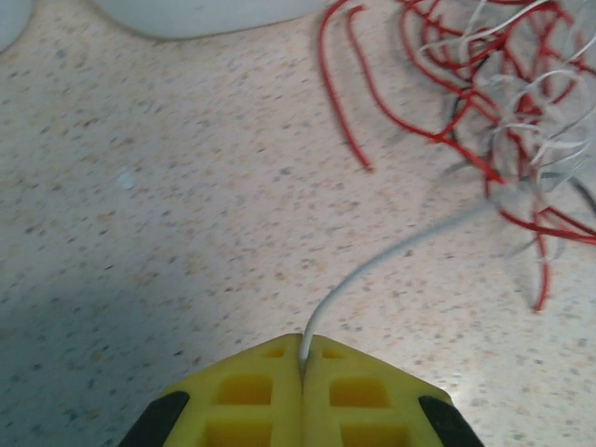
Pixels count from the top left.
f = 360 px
Which of these two is further from the camera: the spot at (x=79, y=123), the spot at (x=166, y=399)?
Answer: The spot at (x=79, y=123) is further.
Does the spot at (x=507, y=431) appear closer to the camera than the spot at (x=559, y=123) in this picture? Yes or no?
Answer: Yes
Which is farther away in this picture, the spot at (x=354, y=264) or the spot at (x=341, y=58)?
Answer: The spot at (x=341, y=58).
